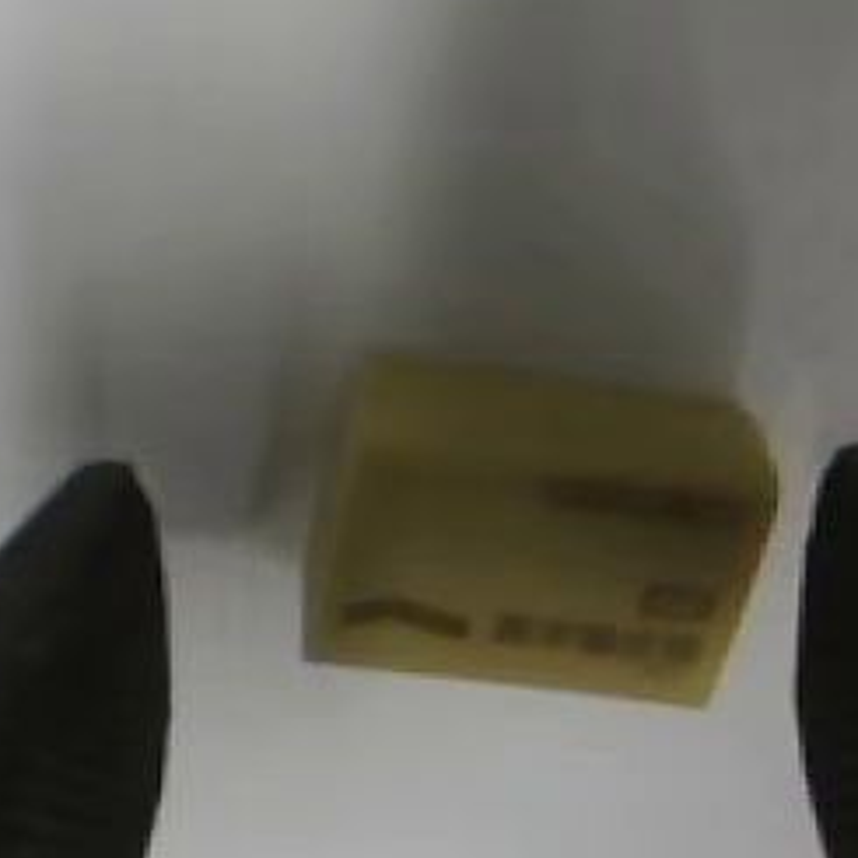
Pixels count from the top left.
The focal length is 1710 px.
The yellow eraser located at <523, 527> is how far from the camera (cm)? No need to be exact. Approx. 12 cm
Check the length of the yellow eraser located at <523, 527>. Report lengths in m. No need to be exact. Approx. 0.03 m
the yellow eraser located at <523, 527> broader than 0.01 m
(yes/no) Yes
